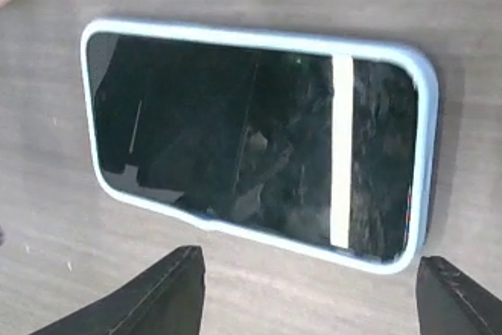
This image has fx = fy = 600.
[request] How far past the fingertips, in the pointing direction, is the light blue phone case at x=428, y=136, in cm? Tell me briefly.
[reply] About 5.0 centimetres, forward only.
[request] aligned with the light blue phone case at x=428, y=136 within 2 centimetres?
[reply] no
